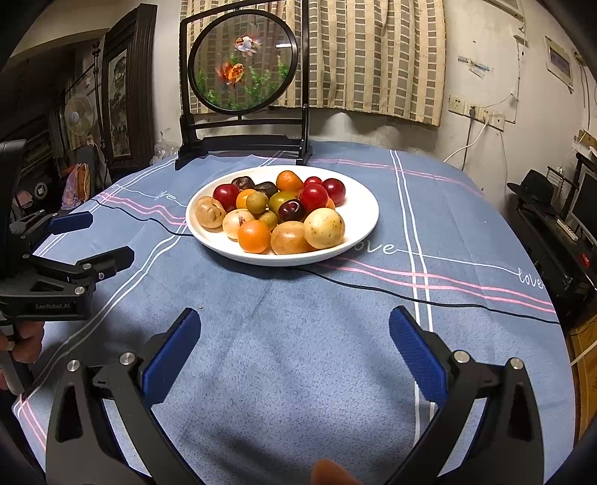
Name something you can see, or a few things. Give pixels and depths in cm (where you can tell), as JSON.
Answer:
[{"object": "white plate", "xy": [363, 220], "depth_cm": 27.7}, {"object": "black framed round goldfish screen", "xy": [242, 59], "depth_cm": 41.6}, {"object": "tan fruit", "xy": [323, 228], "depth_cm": 20.1}, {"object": "thin black cable", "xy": [411, 298]}]

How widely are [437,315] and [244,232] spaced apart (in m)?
0.208

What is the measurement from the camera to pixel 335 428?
10.9 cm

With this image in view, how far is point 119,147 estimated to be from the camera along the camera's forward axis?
1.311 metres

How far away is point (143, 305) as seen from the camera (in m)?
0.193

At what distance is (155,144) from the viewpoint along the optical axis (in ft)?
4.545

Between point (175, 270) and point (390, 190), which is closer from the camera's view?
point (175, 270)

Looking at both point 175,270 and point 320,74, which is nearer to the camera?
point 175,270

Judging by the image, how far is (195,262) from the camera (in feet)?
0.804

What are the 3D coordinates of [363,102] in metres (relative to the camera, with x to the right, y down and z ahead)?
(0.304, -0.639, 0.861)

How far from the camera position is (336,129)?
105.2 centimetres

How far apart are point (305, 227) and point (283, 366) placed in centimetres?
12.2

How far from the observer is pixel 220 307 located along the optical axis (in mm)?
195

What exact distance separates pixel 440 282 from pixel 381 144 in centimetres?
101.5

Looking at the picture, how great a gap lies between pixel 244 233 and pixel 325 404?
17.7 cm

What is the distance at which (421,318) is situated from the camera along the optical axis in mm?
175

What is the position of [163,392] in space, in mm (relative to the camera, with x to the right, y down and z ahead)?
(-48, 54, 60)

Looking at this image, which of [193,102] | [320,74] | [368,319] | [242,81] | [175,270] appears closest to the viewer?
[368,319]
